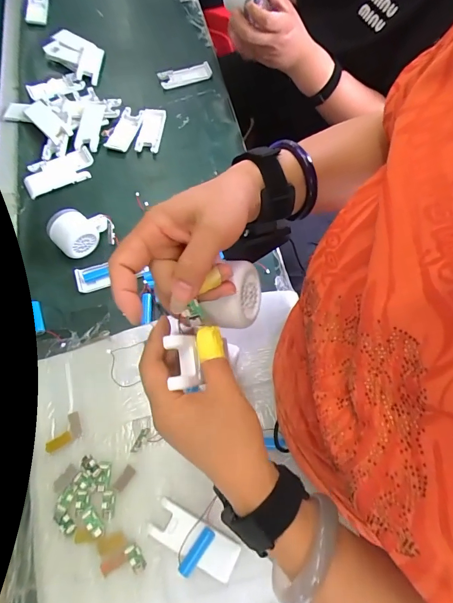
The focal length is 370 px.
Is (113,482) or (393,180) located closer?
(393,180)

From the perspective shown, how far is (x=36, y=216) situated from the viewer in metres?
0.602

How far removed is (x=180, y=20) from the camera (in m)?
0.790

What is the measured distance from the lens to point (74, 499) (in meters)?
0.426

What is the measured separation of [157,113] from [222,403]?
0.620 metres

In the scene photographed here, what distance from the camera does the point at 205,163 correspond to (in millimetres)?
668

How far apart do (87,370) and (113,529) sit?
0.189m

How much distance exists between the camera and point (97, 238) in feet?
1.855

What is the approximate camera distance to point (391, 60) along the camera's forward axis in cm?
69.7

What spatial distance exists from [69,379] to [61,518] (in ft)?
0.520

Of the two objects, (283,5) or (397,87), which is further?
(283,5)

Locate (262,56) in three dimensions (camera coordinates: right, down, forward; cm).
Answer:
(6.3, -42.5, 63.7)

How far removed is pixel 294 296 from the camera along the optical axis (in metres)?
0.546

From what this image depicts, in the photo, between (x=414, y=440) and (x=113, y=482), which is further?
(x=113, y=482)

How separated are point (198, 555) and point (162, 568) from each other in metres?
0.046

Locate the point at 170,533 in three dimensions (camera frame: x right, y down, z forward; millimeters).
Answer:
(-62, 259, 412)

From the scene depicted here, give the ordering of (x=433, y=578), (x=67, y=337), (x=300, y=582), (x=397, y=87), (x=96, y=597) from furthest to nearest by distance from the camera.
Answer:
(x=67, y=337) → (x=96, y=597) → (x=397, y=87) → (x=300, y=582) → (x=433, y=578)

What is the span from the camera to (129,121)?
693mm

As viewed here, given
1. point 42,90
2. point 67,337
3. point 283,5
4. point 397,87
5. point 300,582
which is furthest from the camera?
point 42,90

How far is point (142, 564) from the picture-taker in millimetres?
407

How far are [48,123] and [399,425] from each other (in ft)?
2.405

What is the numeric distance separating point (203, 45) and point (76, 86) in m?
0.288

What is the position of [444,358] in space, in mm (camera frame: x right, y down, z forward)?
(108, 28, 183)
